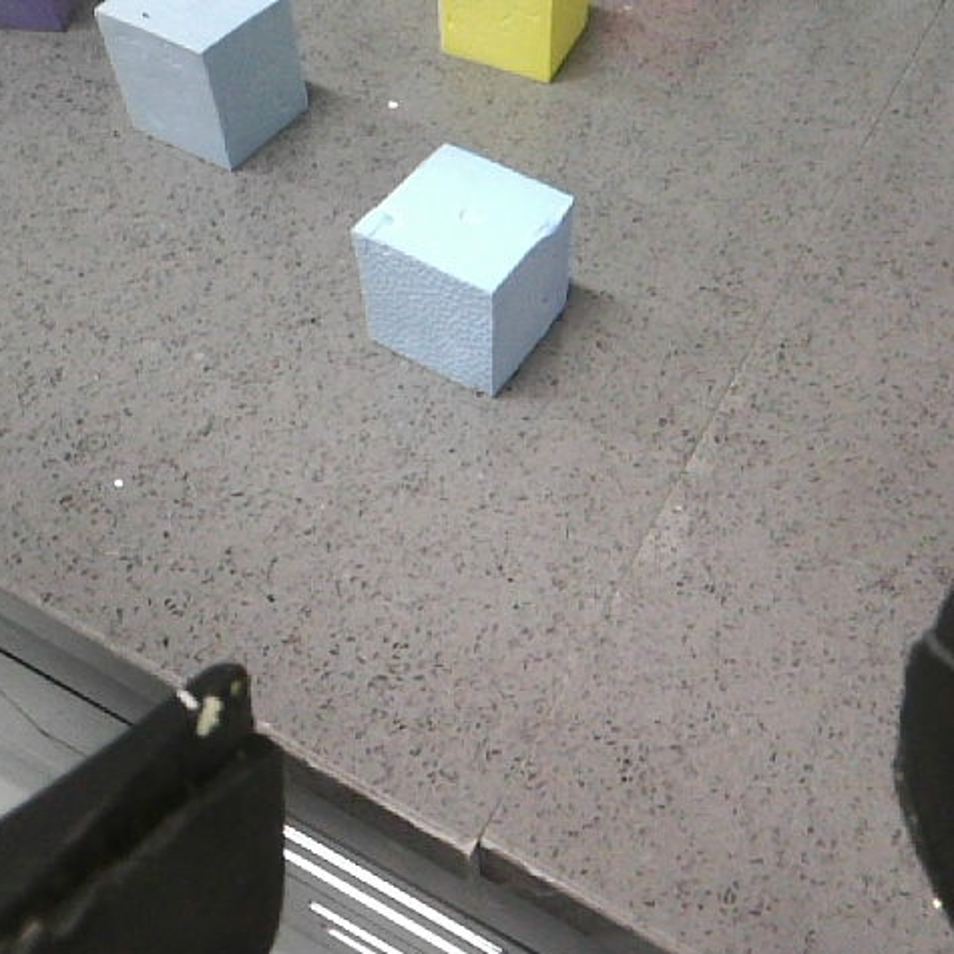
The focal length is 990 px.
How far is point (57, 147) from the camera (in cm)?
46.3
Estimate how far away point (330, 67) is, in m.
0.513
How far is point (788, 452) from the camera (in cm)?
38.7
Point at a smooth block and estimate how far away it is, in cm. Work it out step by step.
Location: (525, 39)
Opposite edges: (442, 41), (575, 41)
Apparent size = 575 - 442 = 133 px
Actual size ≈ 6.9 cm
Depth = focal length · actual size / apparent size = 990 · 6.9 / 133 = 51.4 cm
